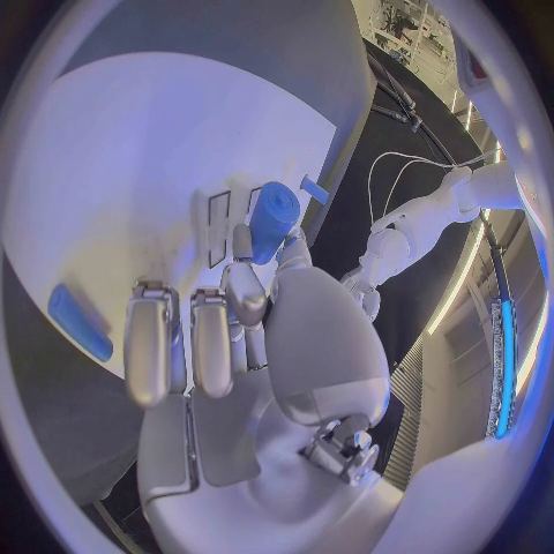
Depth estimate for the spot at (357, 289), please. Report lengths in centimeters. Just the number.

34.3

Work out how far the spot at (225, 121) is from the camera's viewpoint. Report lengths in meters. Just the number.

0.077

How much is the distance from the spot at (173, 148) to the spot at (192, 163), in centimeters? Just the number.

1.5

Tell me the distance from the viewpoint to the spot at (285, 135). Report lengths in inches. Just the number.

5.1

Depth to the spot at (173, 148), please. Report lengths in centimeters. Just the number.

6.2

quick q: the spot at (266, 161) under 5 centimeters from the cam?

No.

